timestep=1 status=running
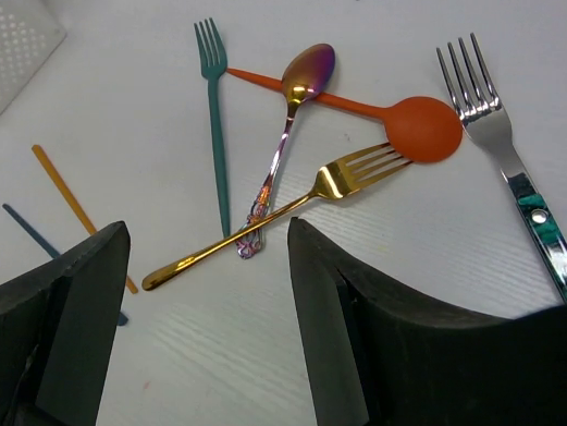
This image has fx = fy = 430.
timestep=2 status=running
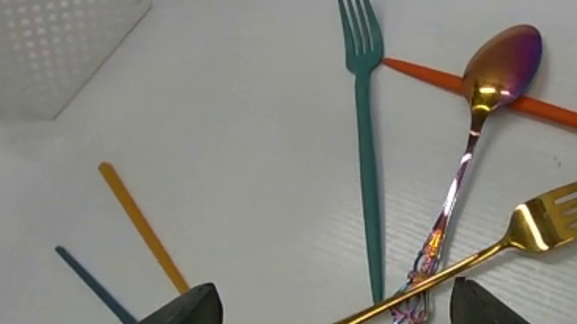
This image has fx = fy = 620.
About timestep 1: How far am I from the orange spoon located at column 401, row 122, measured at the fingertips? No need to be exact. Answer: ~17 centimeters
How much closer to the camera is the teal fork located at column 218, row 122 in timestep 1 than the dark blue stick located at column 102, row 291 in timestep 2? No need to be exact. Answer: 6 centimeters
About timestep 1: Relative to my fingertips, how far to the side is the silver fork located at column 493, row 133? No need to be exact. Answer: Right by 16 centimeters
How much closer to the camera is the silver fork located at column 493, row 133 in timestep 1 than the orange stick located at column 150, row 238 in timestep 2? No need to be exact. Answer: 14 centimeters
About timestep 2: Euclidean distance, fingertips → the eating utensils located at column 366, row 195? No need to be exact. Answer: ~17 centimeters
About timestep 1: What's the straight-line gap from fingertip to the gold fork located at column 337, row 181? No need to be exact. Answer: ~14 centimeters
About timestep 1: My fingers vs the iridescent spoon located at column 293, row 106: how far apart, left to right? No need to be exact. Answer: Right by 5 centimeters
